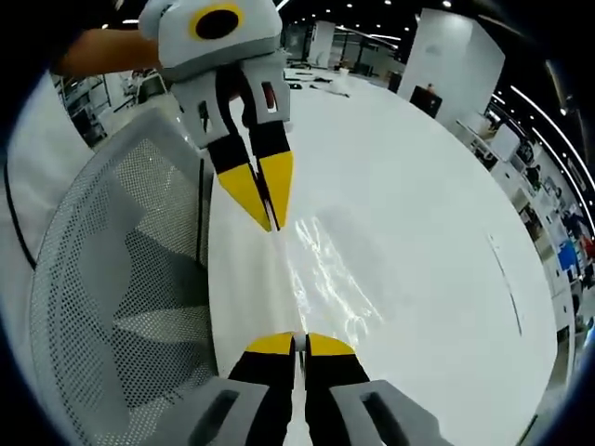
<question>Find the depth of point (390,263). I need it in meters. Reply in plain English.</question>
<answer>From the lens, point (390,263) is about 0.247m away.</answer>
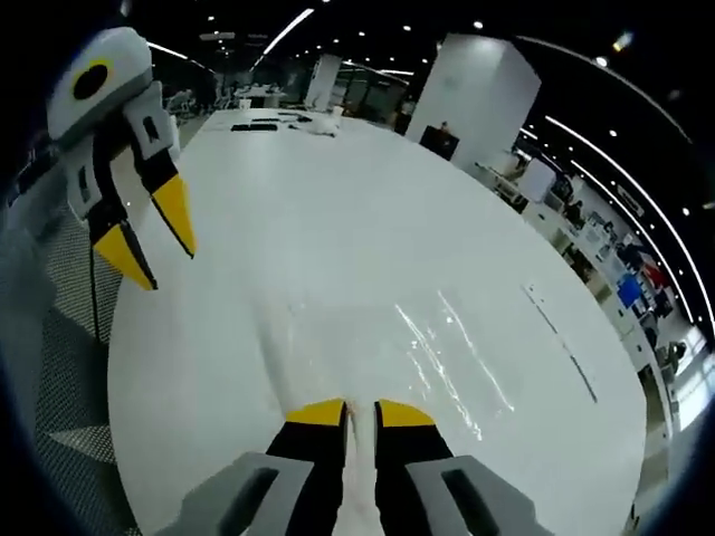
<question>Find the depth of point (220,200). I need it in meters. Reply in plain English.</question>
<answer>From the lens, point (220,200) is about 0.286m away.</answer>
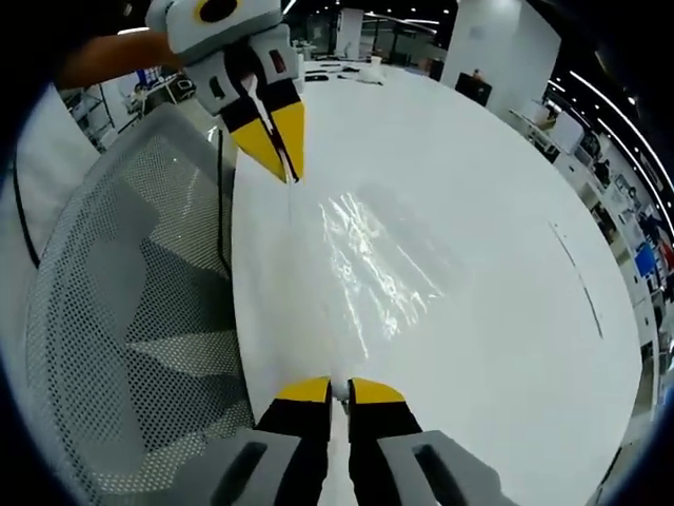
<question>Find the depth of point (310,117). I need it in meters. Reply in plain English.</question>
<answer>From the lens, point (310,117) is about 0.397m away.</answer>
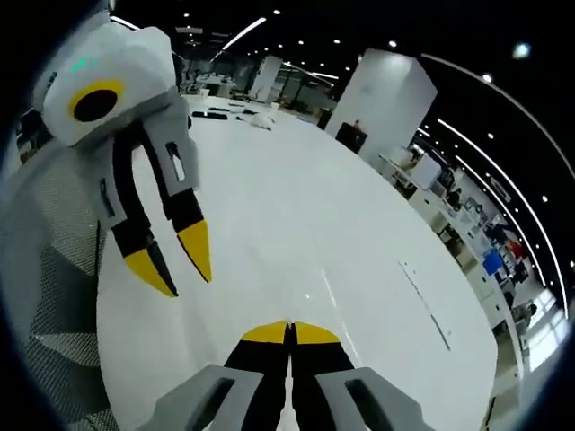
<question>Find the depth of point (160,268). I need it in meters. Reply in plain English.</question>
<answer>From the lens, point (160,268) is about 0.110m away.</answer>
